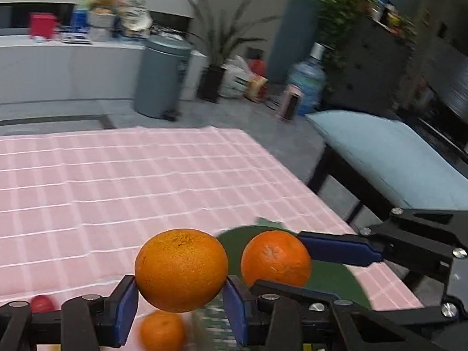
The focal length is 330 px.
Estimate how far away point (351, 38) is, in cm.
222.4
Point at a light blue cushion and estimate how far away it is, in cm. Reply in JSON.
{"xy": [384, 150], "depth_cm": 64.6}
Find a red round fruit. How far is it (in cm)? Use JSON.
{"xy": [44, 302], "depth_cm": 28.5}
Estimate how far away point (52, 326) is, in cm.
9.1
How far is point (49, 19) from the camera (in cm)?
142.1
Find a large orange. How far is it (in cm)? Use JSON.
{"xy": [181, 268], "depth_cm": 13.6}
